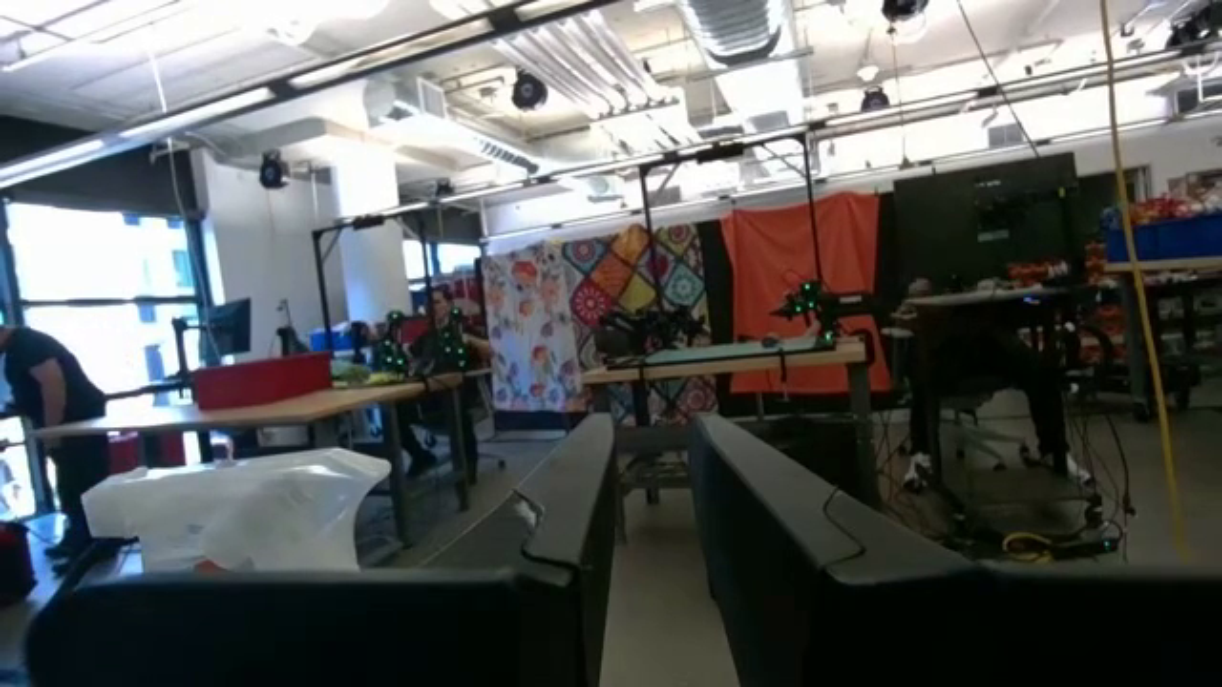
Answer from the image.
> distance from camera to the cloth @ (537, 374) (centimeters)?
Its depth is about 527 centimeters.
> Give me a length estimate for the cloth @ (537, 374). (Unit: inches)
Around 53 inches, longest side.
